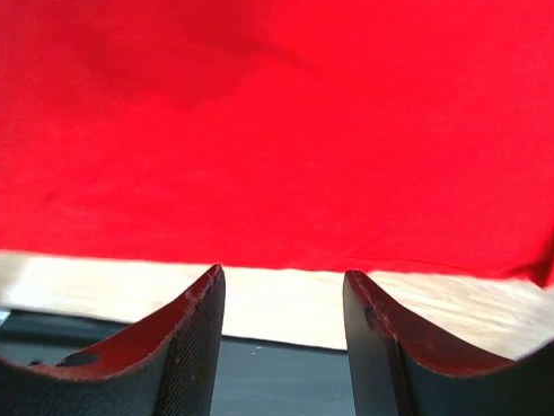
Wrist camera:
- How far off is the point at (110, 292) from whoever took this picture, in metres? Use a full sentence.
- The camera is separated from the point at (110, 292) by 0.236 metres.
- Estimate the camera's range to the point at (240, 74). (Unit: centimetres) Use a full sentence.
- The camera is separated from the point at (240, 74) by 18.0 centimetres.
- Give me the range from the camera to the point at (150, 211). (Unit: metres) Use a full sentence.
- The camera is separated from the point at (150, 211) by 0.209 metres.
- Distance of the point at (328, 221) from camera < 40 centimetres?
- yep
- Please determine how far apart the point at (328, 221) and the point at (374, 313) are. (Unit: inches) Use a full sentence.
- The distance from the point at (328, 221) to the point at (374, 313) is 5.7 inches.
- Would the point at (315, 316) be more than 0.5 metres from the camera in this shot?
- nope
